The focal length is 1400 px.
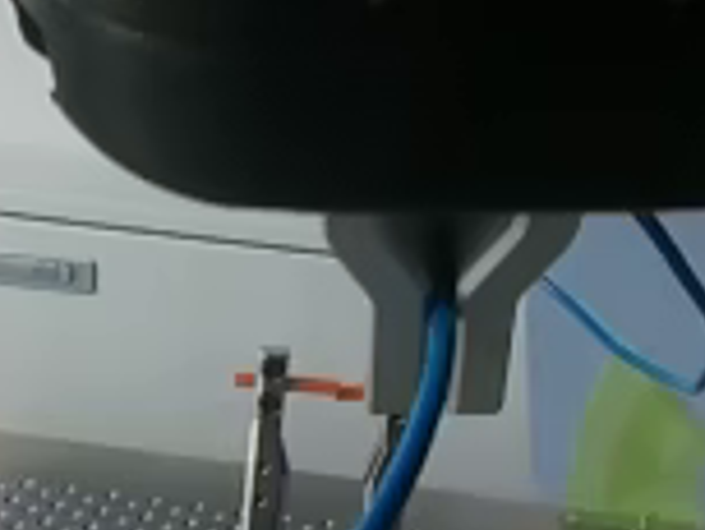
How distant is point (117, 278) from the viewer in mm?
1147

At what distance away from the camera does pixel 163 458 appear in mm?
687

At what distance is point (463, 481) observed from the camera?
3.742 ft

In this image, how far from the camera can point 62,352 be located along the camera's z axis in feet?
3.806

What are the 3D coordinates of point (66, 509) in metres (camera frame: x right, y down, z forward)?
(-0.126, 0.108, 0.611)

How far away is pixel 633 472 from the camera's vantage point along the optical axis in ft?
2.302

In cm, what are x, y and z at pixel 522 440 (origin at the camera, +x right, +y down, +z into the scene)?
(13.8, 14.2, 112.7)

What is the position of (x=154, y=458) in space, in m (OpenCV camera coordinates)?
(-0.098, 0.096, 0.686)

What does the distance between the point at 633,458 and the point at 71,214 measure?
23.44 inches

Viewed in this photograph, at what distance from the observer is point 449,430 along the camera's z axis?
1138mm

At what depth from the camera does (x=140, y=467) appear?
2.212 ft

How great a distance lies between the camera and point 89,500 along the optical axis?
0.622m

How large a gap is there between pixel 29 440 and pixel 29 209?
488 mm

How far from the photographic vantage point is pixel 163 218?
1158 millimetres
